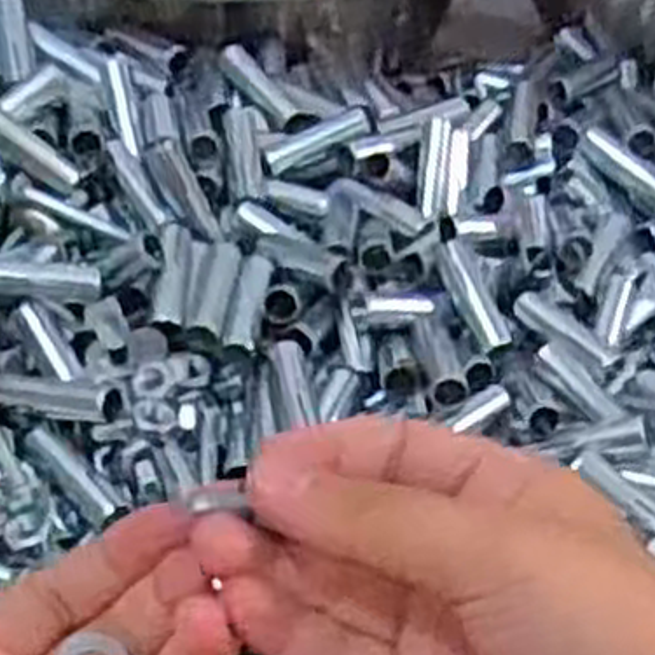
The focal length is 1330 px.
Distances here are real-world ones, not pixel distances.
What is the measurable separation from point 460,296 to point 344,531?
0.557ft

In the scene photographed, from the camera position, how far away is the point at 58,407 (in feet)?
1.307

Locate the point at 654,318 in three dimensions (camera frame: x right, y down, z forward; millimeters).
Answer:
(111, -3, 449)

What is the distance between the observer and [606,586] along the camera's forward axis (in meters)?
0.249

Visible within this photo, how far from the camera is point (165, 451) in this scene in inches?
15.67

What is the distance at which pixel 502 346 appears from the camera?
0.418 meters

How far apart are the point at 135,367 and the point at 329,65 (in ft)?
0.564

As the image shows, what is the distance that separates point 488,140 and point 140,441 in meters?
0.181

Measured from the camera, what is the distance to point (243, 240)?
45.2 centimetres

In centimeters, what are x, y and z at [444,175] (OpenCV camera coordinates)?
(4.2, -5.3, 47.8)

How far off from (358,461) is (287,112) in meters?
0.226

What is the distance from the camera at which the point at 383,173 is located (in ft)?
1.536

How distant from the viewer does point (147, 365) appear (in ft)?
1.365

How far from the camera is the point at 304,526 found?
0.269 m

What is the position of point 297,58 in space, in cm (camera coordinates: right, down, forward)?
(-1.1, -10.4, 53.9)

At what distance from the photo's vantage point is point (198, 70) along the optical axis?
0.510m
